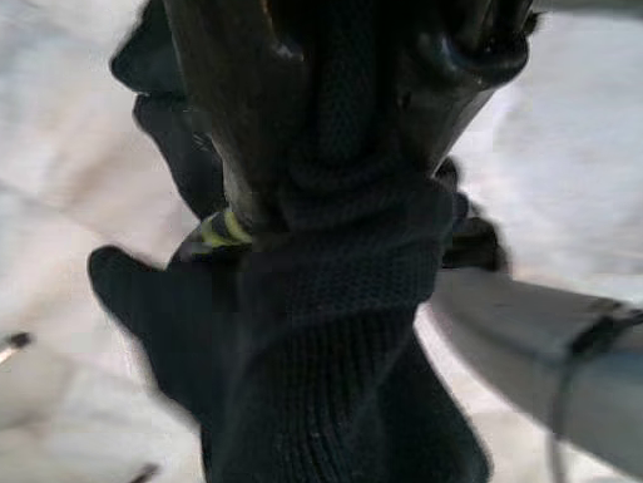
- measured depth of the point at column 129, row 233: 837 mm.
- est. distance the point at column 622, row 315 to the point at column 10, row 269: 915 mm.
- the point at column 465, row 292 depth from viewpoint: 368 mm.
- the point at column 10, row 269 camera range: 845 mm.
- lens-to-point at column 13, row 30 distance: 712 mm.
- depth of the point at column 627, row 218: 902 mm.
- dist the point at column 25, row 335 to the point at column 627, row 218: 1107 mm.
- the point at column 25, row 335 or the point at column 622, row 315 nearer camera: The point at column 622, row 315.
